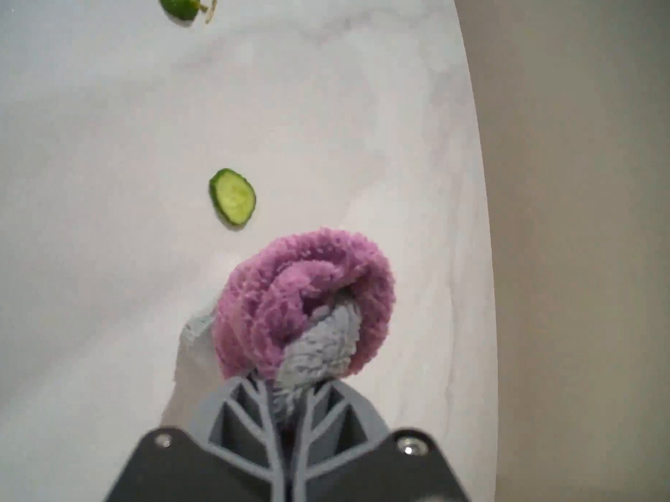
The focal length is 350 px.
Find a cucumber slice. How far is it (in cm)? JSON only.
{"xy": [233, 195], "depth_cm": 19.1}
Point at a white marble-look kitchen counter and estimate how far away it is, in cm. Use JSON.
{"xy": [87, 167], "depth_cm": 13.5}
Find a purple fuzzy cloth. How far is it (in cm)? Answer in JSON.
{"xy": [302, 303], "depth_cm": 10.2}
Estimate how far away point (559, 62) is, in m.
0.698
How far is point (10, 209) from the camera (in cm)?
11.3
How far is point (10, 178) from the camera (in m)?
0.113
